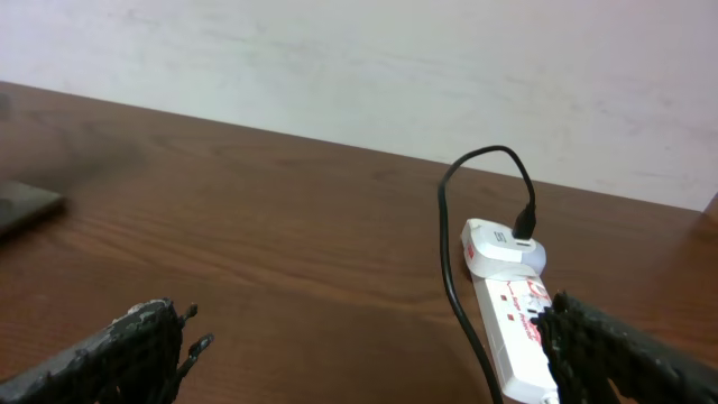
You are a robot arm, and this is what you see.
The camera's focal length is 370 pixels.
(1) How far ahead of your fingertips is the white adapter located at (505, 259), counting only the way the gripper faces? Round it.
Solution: Approximately 22 cm.
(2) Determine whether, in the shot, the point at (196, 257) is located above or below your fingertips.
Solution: Above.
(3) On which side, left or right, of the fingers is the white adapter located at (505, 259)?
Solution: Right.
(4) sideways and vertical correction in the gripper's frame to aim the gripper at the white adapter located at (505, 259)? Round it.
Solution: Right: 14 cm, then down: 12 cm.
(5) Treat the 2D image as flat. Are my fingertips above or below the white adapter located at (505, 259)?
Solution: Below.
